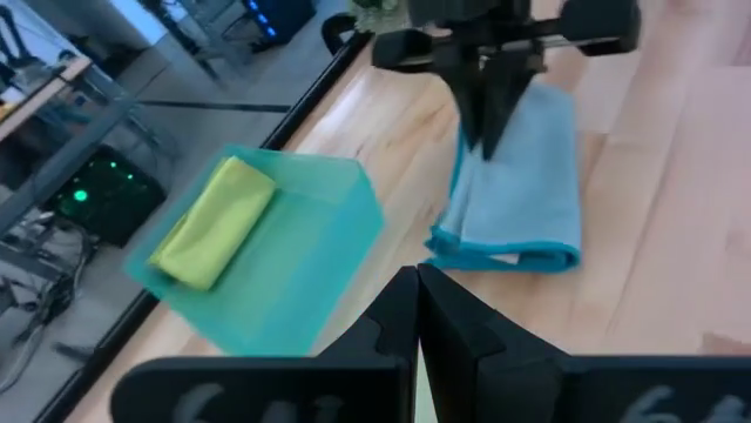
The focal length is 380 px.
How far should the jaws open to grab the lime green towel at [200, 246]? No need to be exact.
3 inches.
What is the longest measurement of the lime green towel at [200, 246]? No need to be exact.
6 inches.
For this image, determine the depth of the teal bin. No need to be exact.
12 inches.
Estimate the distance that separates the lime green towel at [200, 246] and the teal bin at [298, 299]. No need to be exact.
7 inches.
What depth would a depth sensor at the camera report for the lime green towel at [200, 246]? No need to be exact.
17 inches.
